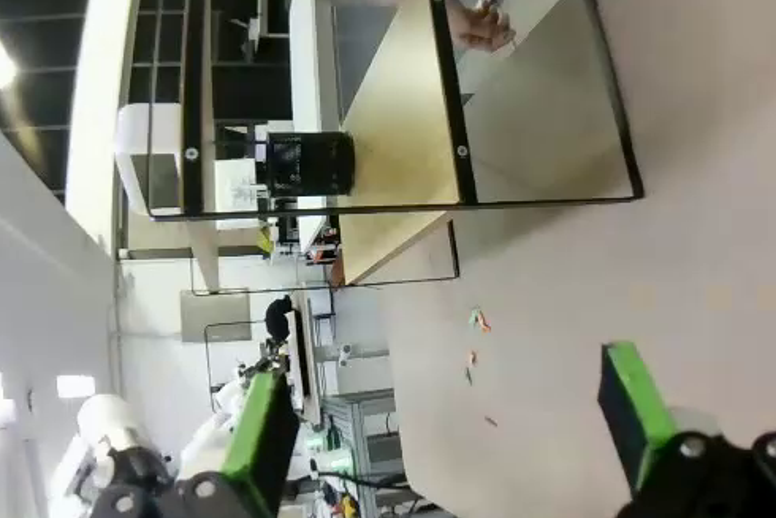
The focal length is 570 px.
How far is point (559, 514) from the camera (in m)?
0.553
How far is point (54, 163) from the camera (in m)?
5.428
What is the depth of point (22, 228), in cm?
315.6
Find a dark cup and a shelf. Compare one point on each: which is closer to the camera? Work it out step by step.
Dark cup: at (304, 162), depth ≈ 66.8 cm
Shelf: at (444, 105), depth ≈ 40.6 cm
Comparison: 40.6 < 66.8
Closer to the camera: shelf
